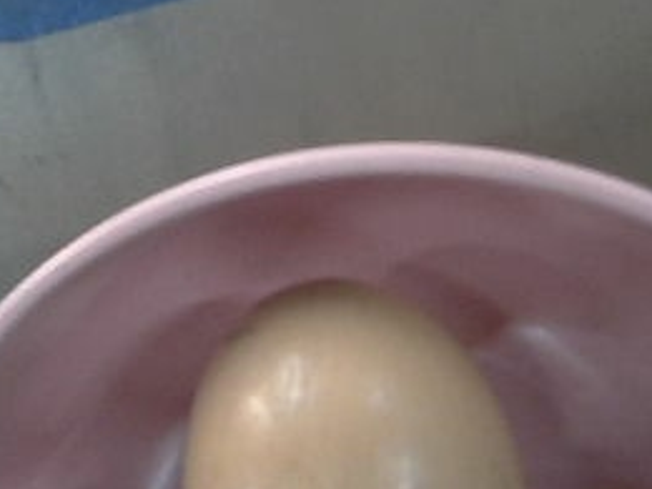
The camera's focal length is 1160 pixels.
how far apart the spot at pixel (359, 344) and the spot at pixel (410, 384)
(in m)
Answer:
Best guess: 0.008 m.
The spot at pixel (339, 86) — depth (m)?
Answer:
The camera is 0.178 m from the spot at pixel (339, 86).
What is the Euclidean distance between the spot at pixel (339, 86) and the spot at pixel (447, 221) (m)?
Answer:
I get 0.031 m.
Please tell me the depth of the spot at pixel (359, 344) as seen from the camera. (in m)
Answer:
It's about 0.154 m away.
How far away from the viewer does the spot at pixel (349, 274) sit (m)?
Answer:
The depth is 0.173 m.
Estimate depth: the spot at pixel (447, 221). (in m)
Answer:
0.159 m.
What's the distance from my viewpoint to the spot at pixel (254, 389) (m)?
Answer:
Estimated at 0.154 m.
